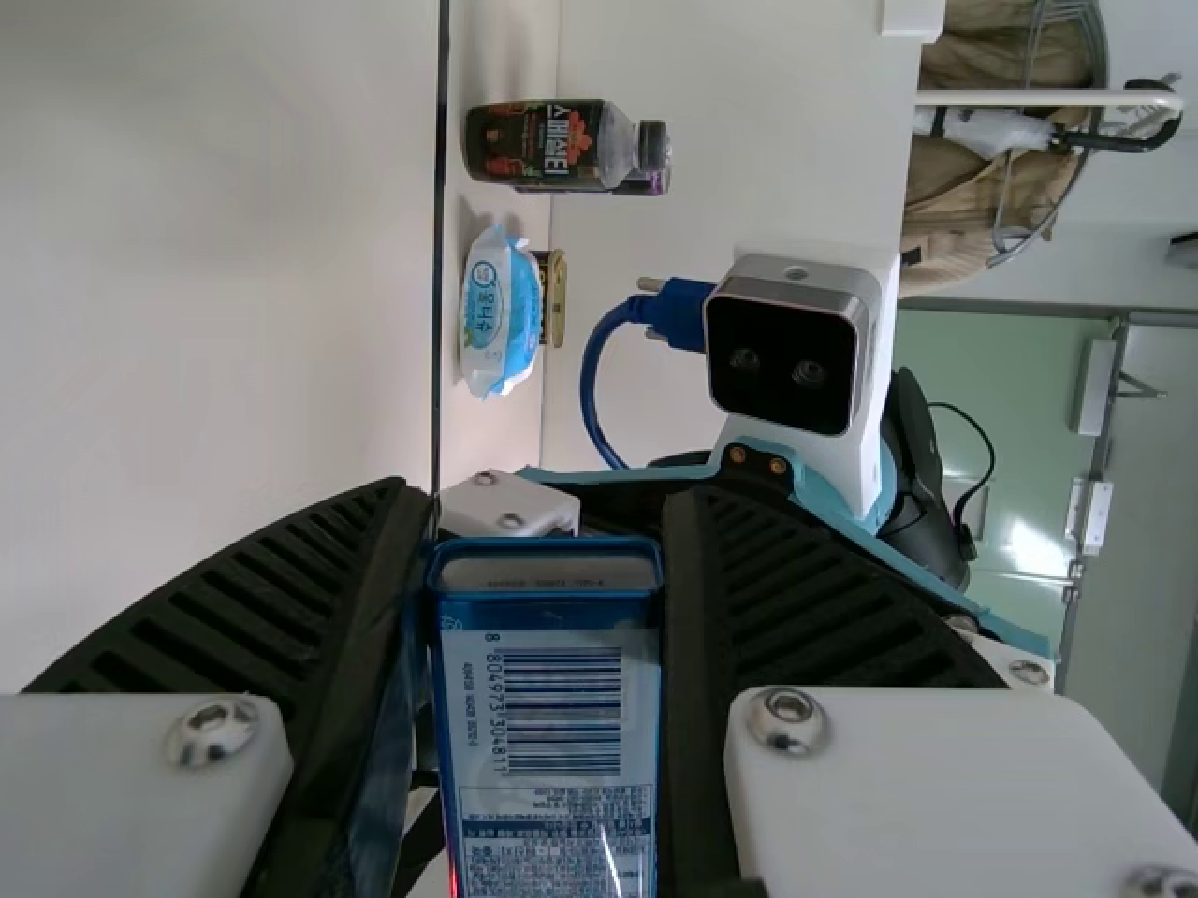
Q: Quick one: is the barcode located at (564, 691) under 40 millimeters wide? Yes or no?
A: Yes
